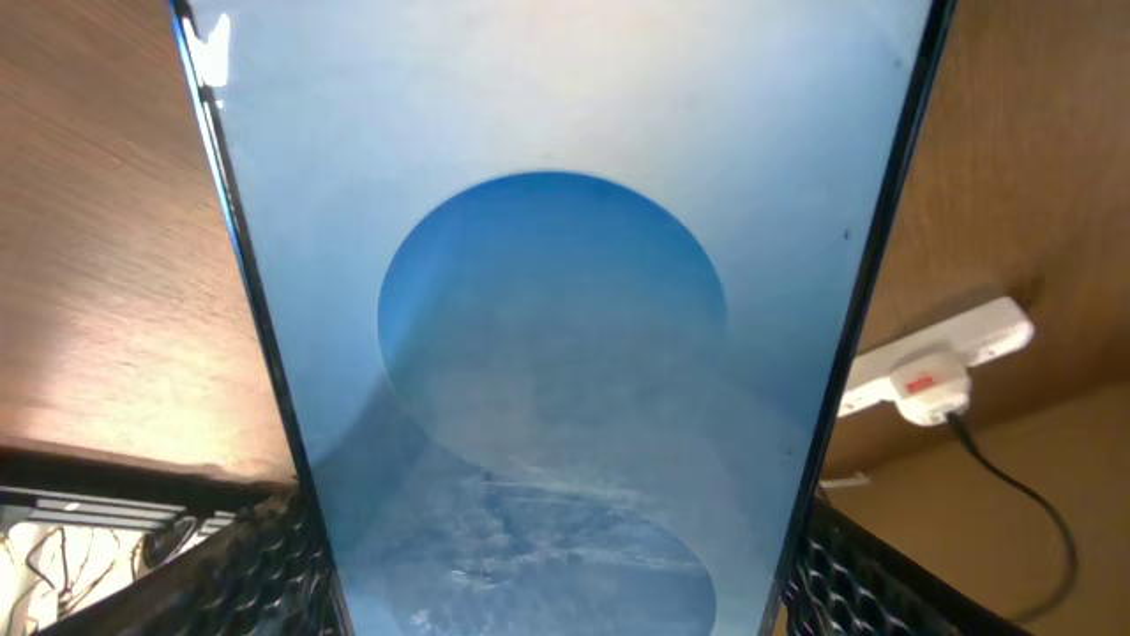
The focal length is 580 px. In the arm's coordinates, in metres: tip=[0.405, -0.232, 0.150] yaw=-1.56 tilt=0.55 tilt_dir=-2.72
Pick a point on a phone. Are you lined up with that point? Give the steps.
Phone: pixel (558, 191)
Spot straight below the gripper: (560, 522)
Error right in the image ≈ 0.005 m
Error up in the image ≈ 0.051 m
Image right, in the arm's axes = (cos(yaw), sin(yaw)) = (cos(-1.56), sin(-1.56)) = (0.011, -1.000)
Image up, in the arm's axes = (-sin(yaw), cos(yaw)) = (1.000, 0.011)
Move = error right × image right + error up × image up = 0.005 × (0.011, -1.000) + 0.051 × (1.000, 0.011) = (0.051, -0.004) m
Target = tip + move = (0.405, -0.232) + (0.051, -0.004) = (0.456, -0.236) m
Length of the move = √(0.051² + (-0.004)²) = 0.051 m
Lined up (within 0.02 m)? 0.051 ≥ 0.02, so no
